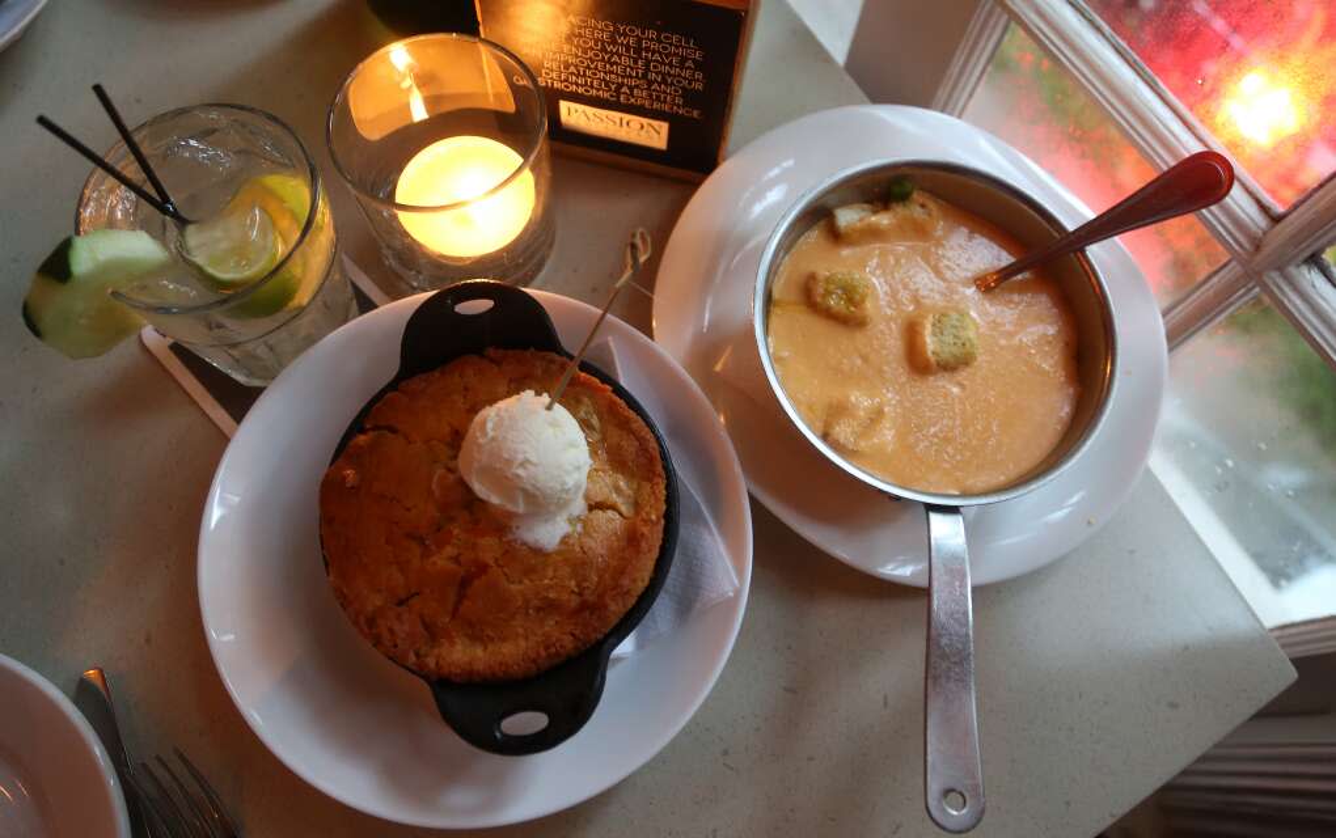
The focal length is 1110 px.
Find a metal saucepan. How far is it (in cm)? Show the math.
Location: (945, 508)
Edges: (950, 166), (965, 829)
Apparent size = sqrt((965 - 950)**2 + (829 - 166)**2) = 663 px
Physical size ~ 28.8 cm
Depth = focal length * physical size / apparent size = 1110 * 28.8 / 663 = 48.2 cm
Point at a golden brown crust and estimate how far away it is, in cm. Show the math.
Location: (468, 551)
Edges: (326, 554), (663, 500)
Apparent size = sqrt((663 - 326)**2 + (554 - 500)**2) = 341 px
Physical size ~ 13.9 cm
Depth = focal length * physical size / apparent size = 1110 * 13.9 / 341 = 45.2 cm
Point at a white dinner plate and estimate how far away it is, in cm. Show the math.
Location: (363, 689)
Edges: (199, 572), (732, 637)
Apparent size = sqrt((732 - 199)**2 + (637 - 572)**2) = 537 px
Physical size ~ 22.5 cm
Depth = focal length * physical size / apparent size = 1110 * 22.5 / 537 = 46.5 cm
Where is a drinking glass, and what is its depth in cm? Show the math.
Location: (203, 193)
Edges: (163, 115), (291, 359)
Apparent size = sqrt((291 - 163)**2 + (359 - 115)**2) = 276 px
Physical size ~ 12.3 cm
Depth = focal length * physical size / apparent size = 1110 * 12.3 / 276 = 49.5 cm
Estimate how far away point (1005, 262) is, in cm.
54.6
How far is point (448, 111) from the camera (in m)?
0.563
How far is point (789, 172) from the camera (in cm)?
57.2
